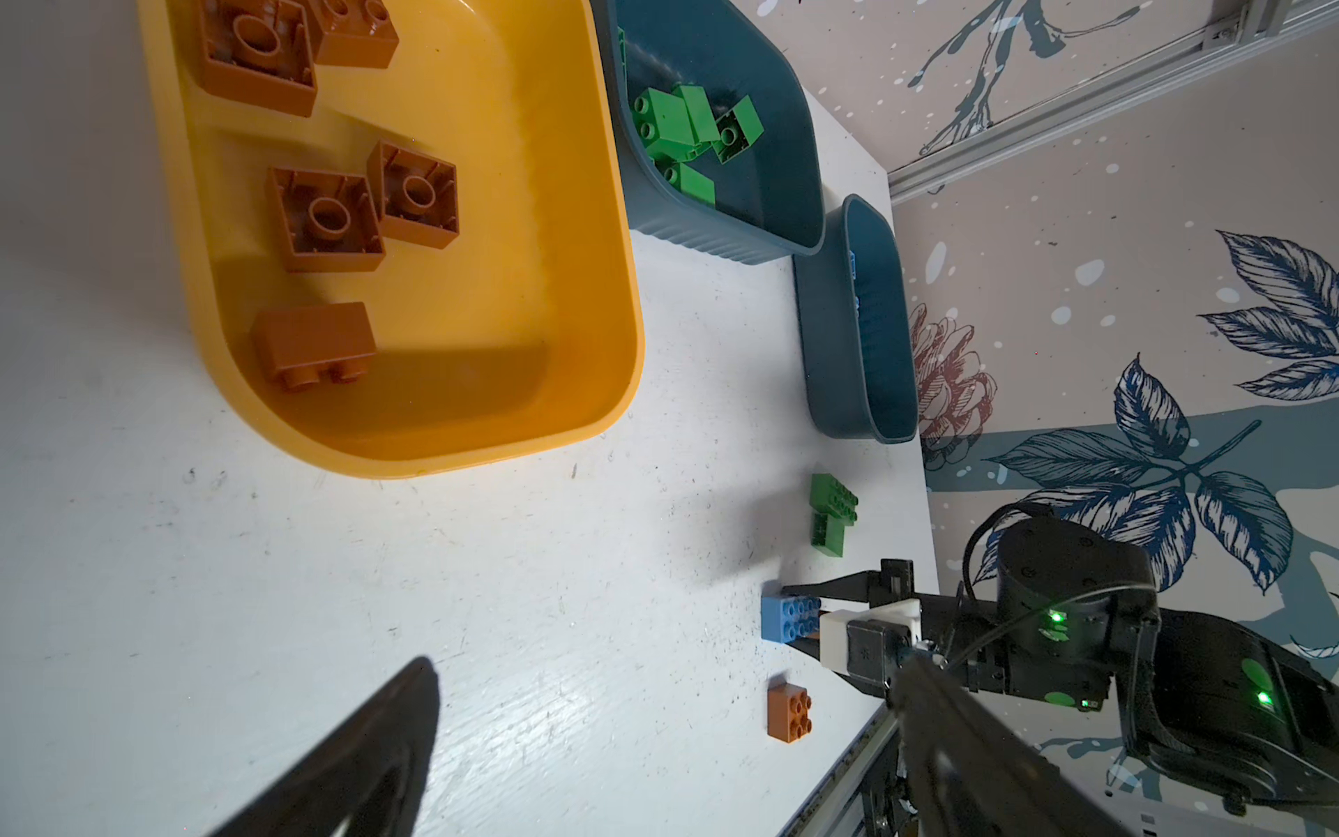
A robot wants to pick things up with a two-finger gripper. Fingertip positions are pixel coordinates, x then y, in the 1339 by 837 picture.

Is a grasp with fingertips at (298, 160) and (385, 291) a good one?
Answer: Yes

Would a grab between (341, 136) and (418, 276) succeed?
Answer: Yes

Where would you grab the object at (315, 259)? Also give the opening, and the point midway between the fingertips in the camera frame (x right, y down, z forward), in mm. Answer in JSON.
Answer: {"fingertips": [[324, 143], [409, 290]], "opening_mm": 62, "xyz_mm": [-129, -76, 204]}

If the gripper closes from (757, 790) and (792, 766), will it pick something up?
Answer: No

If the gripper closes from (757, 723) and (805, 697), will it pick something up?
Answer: Yes

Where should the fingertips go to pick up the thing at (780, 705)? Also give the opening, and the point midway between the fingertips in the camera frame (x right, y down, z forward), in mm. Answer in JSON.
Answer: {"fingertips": [[769, 756], [794, 670]], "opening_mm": 67, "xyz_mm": [96, 235, 390]}

